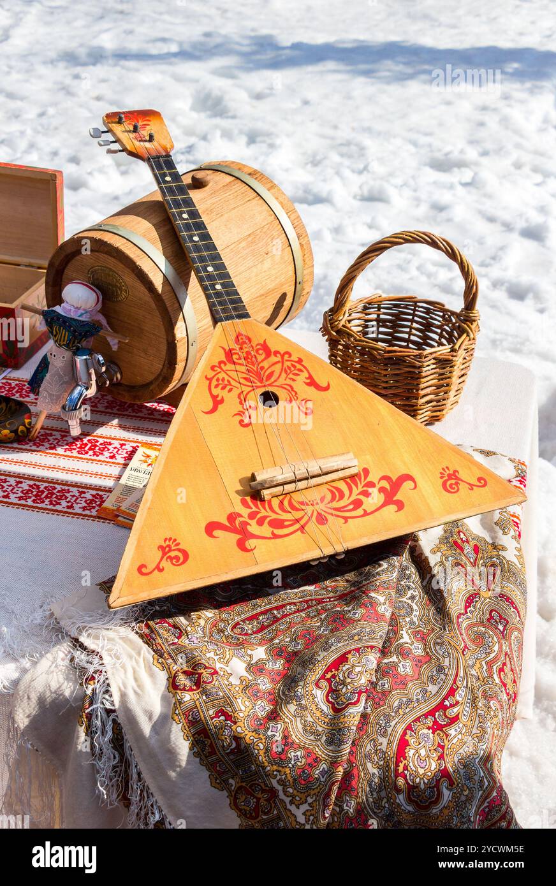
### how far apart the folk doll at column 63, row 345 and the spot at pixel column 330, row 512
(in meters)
Around 0.48 m, point to point.

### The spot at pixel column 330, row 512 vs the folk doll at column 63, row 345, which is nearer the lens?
Pretty sure it's the spot at pixel column 330, row 512.

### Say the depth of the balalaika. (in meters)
The balalaika sits about 1.51 m away.

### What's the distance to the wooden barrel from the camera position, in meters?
Estimated at 1.69 m.

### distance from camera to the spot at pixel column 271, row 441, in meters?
Around 1.50 m.

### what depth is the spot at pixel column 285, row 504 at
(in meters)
Roughly 1.46 m from the viewpoint.

